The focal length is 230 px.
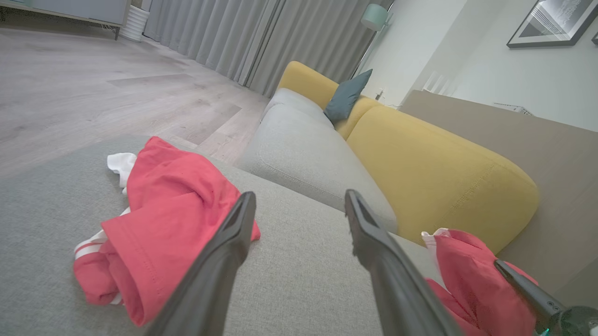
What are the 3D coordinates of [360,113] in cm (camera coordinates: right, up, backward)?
(46.2, 49.2, -172.0)

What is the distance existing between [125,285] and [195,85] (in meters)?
2.456

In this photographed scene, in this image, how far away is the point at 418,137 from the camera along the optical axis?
37.98 inches

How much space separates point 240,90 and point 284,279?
323.1 centimetres

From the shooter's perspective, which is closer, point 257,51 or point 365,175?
point 365,175

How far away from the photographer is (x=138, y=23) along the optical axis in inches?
99.44

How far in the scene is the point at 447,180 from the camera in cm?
72.5

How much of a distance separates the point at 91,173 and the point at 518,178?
0.992 m

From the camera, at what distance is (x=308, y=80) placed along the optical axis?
274.0 cm

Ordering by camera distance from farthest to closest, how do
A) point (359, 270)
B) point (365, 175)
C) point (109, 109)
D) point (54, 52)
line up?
point (54, 52), point (109, 109), point (365, 175), point (359, 270)

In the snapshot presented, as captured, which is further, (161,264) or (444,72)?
(444,72)

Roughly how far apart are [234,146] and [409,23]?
231.5 cm

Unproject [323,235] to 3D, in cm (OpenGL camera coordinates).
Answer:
(4.3, -9.9, -39.2)

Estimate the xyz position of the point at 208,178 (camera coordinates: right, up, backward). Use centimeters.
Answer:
(-11.3, 0.0, -28.4)

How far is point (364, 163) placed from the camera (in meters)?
1.291

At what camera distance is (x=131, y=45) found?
7.812 ft

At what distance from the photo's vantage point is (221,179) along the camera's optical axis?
296 mm

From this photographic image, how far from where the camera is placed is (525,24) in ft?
4.281

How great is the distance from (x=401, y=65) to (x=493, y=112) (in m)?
1.316

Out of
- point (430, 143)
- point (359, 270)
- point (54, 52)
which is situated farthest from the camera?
point (54, 52)

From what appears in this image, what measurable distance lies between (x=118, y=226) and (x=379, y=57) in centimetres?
321.1

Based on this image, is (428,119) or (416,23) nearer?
(428,119)

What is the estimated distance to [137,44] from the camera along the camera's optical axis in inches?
99.87
